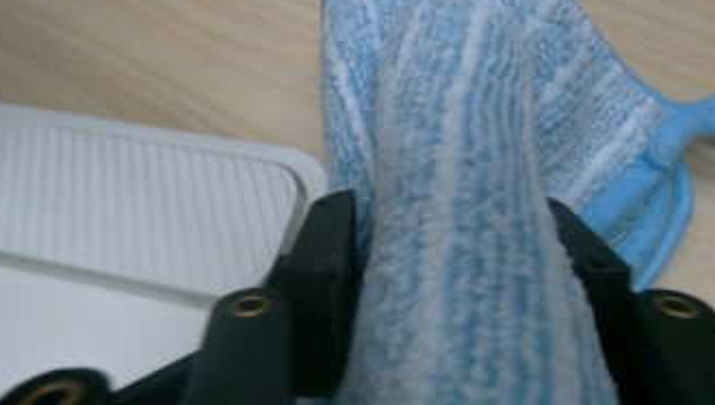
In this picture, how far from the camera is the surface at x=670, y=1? Close to 0.174 meters.
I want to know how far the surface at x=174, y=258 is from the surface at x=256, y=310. Straight line: 0.062 meters.
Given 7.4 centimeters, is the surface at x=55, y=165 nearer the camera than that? no
